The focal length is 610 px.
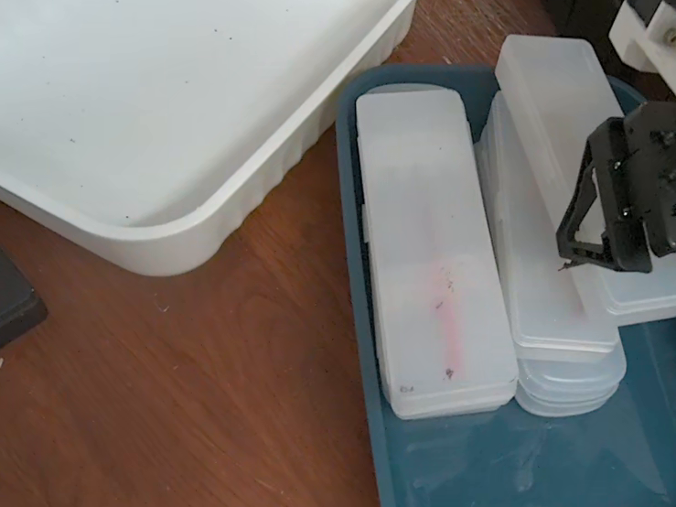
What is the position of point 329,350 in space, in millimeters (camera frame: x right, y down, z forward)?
(-2, 62, 425)

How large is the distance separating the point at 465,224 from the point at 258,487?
19.1cm

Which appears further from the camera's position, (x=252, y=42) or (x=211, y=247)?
(x=252, y=42)

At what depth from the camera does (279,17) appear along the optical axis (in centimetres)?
55.6

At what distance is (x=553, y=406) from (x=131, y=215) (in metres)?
0.304

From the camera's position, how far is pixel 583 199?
0.319 metres

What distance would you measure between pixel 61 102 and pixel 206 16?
0.125 meters

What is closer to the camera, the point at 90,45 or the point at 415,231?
the point at 415,231

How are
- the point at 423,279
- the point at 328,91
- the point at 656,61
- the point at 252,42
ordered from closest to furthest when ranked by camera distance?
the point at 656,61
the point at 423,279
the point at 328,91
the point at 252,42

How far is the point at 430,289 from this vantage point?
35.3 centimetres

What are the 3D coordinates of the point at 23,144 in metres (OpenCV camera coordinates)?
(-0.196, -0.065, 0.485)

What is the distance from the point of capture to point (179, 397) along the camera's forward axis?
41.3cm

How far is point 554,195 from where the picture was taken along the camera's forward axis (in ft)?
1.222

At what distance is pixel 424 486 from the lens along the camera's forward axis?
0.374 meters

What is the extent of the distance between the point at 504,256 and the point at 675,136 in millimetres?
134

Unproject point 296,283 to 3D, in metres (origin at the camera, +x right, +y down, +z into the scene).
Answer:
(-0.023, 0.021, 0.449)

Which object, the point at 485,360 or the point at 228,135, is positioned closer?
the point at 485,360

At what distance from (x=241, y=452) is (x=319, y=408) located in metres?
0.051

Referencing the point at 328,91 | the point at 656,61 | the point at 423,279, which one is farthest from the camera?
the point at 328,91

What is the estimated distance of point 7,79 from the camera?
0.505 meters

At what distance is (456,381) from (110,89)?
1.098 feet

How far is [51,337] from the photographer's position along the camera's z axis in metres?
0.435

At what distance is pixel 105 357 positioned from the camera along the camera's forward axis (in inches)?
16.84
